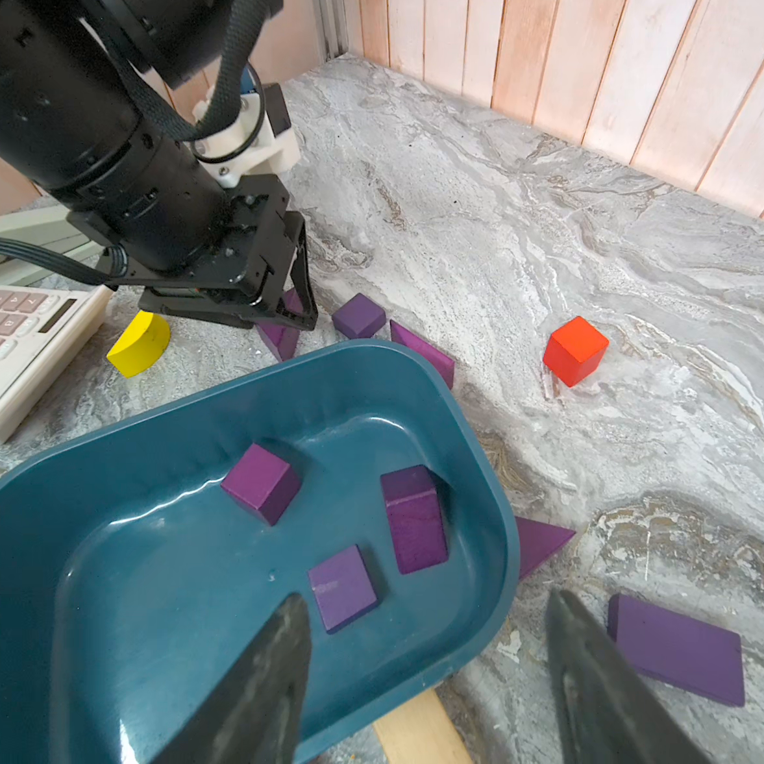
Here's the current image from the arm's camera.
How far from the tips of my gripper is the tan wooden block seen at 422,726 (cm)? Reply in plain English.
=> That's about 13.7 cm.
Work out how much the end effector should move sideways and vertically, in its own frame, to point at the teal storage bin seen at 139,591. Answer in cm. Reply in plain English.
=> Shift 16.8 cm left and 12.9 cm down.
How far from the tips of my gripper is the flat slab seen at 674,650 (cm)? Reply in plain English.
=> That's about 19.2 cm.
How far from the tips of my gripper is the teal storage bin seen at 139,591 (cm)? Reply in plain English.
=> That's about 23.7 cm.
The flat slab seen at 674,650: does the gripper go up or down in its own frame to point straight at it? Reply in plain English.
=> It's down in the gripper's frame.
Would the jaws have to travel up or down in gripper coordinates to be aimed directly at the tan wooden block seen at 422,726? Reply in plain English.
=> You'd move down.
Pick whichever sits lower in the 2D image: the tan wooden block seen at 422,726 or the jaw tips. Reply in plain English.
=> The tan wooden block seen at 422,726 is lower in the 2D image.
